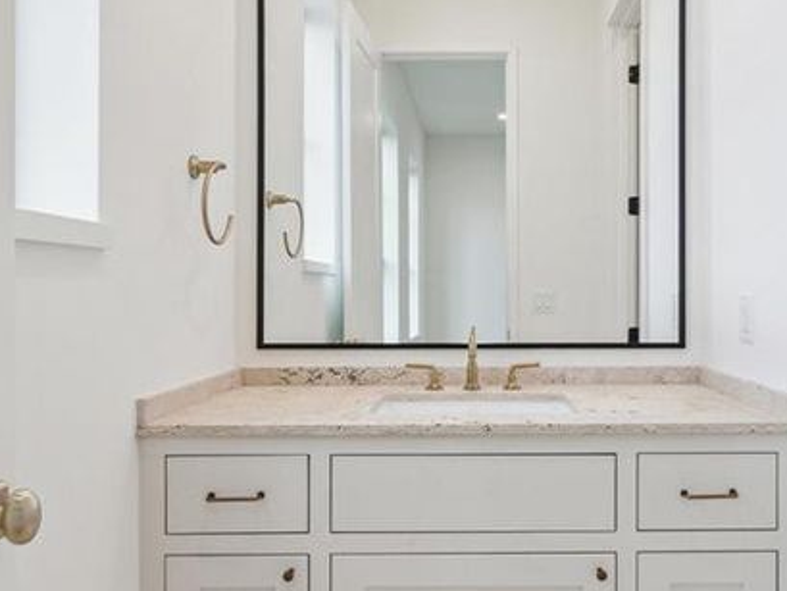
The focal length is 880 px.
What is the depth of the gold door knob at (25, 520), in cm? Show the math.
Endpoints: (23, 488), (23, 546)
Real size ≈ 4.5 cm
Apparent size = 546 - 488 = 58 px
Distance = focal length * real size / apparent size = 880 * 4.5 / 58 = 68.3 cm
